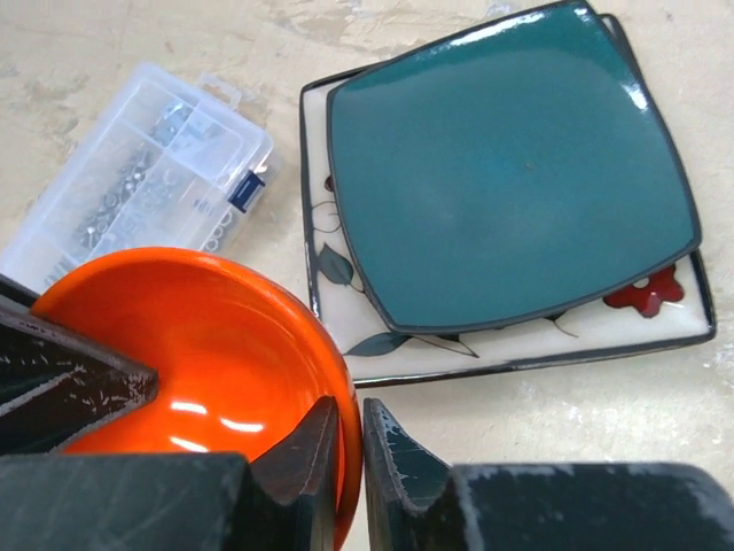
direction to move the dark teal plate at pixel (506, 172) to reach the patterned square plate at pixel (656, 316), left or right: right
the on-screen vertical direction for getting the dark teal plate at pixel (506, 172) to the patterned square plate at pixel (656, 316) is down
